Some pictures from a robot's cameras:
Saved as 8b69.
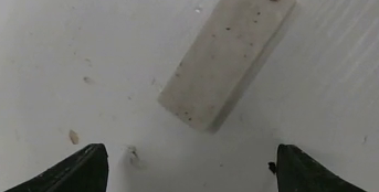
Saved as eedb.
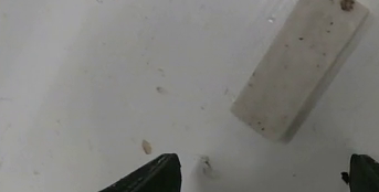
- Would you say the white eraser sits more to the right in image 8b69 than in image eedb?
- no
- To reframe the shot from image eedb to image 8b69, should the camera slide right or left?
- right
